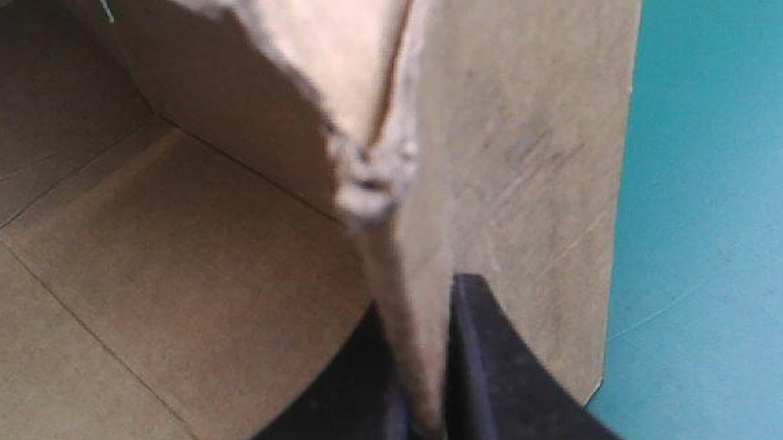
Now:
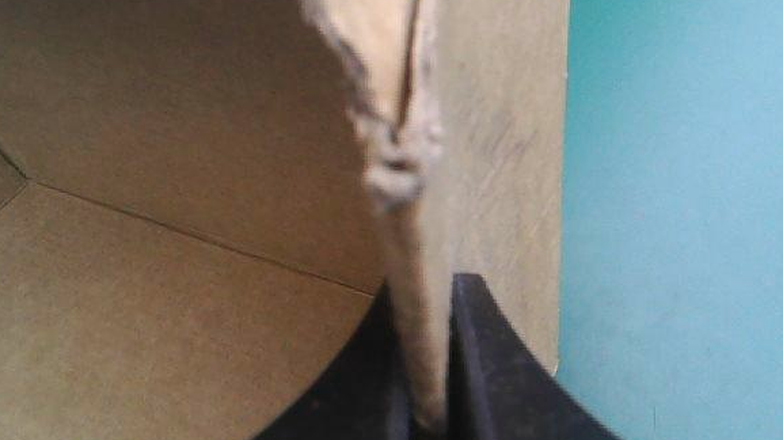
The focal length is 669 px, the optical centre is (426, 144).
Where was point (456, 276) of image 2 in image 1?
moved
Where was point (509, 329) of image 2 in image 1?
on the gripper
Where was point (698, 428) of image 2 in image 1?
out of view
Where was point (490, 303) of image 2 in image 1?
on the gripper
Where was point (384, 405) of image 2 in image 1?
on the gripper
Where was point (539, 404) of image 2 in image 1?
on the gripper
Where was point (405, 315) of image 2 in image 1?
on the gripper
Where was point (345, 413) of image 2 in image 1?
on the gripper
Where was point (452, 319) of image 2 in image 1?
on the gripper
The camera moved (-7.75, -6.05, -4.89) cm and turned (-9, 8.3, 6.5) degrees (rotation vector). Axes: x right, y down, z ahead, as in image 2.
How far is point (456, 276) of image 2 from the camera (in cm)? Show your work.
In image 1: it moved, so can't triangulate
Estimated depth ≈ 11.5 cm
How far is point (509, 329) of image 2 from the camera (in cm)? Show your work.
In image 1: it moves with the camera, so can't triangulate
Estimated depth ≈ 9.7 cm
